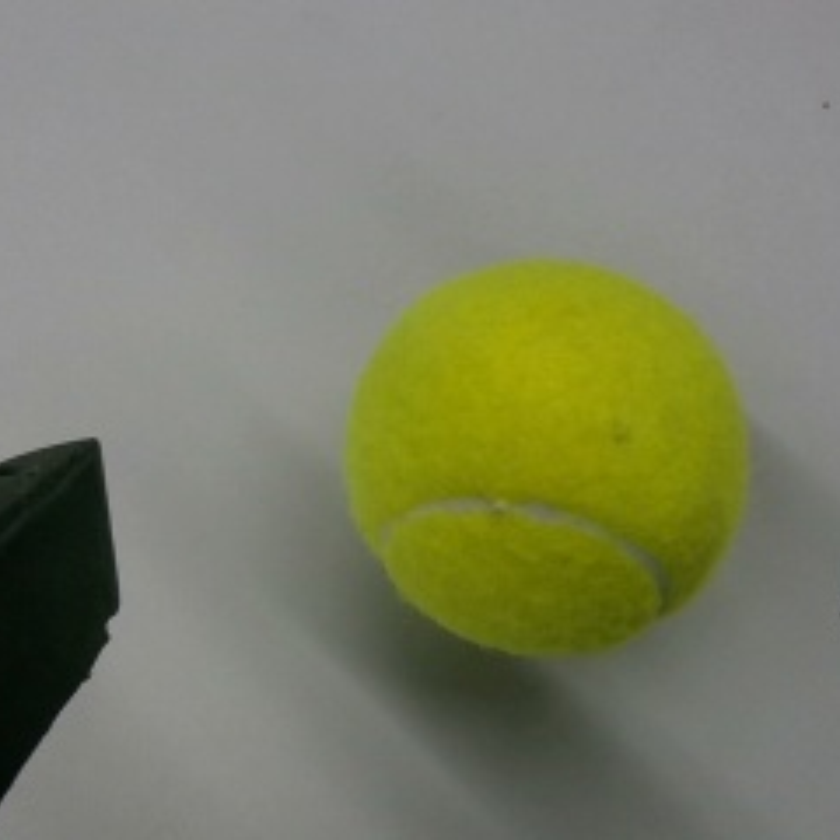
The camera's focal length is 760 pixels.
From this vantage point, how far off is the ball @ column 551, row 456?
Somewhere near 9.9 cm.

Quick check: width of the ball @ column 551, row 456?
I'd say 5.8 cm.

